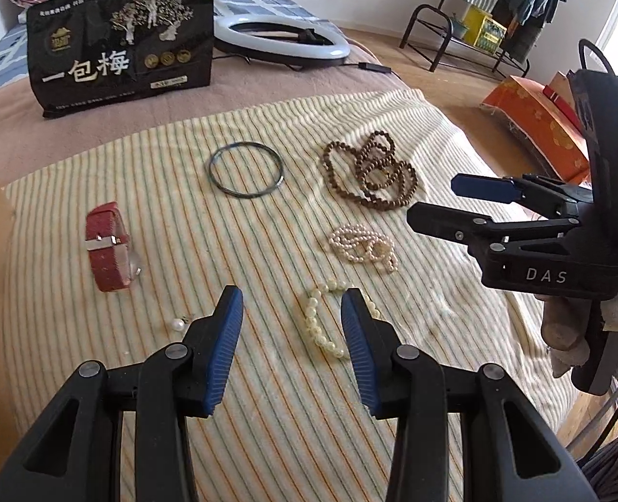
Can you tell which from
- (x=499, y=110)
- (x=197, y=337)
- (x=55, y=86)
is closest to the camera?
(x=197, y=337)

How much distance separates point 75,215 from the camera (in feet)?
0.63

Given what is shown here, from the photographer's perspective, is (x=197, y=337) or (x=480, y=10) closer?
(x=197, y=337)

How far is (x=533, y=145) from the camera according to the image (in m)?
1.20

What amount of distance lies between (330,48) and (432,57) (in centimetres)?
169.8

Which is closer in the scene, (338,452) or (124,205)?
(338,452)

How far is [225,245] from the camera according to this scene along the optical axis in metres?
0.22

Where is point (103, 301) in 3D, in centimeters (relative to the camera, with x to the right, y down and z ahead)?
(-14.2, 3.9, 17.1)

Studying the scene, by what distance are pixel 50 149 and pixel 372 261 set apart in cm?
34.9

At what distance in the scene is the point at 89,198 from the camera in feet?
0.67

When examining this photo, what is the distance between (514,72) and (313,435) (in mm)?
3375

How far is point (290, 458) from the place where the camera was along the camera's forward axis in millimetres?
157

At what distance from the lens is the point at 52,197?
7.57 inches

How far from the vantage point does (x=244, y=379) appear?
0.579 ft

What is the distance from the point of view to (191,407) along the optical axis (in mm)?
66

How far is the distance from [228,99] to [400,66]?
1449 millimetres

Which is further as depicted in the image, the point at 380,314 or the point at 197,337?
the point at 380,314

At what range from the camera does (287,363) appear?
0.622 ft

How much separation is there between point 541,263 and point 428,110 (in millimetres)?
398

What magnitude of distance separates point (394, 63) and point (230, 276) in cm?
163.7

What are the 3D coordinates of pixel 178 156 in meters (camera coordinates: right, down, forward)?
(-0.122, -0.086, 0.250)

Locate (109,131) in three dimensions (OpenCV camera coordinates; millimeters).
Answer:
(-213, -123, 247)

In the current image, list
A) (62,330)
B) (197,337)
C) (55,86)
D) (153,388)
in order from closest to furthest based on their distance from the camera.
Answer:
(153,388)
(197,337)
(62,330)
(55,86)
